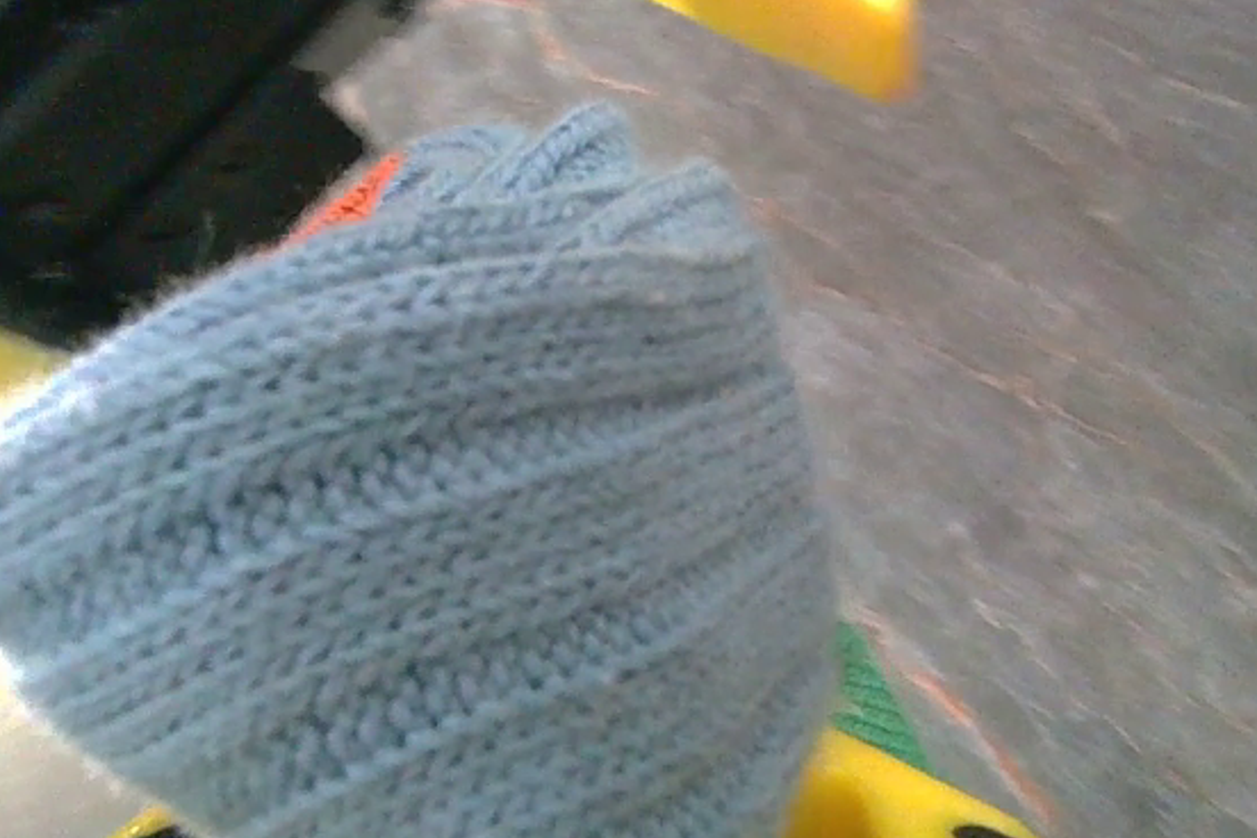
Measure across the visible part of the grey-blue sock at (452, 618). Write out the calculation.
Actual size ~ 5.2 cm
Edge pixels: (163, 800), (796, 403)
Size in the image = sqrt((796 - 163)**2 + (800 - 403)**2) = 747 px
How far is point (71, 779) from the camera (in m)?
0.446
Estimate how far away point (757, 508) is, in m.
0.068
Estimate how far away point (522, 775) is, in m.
0.053
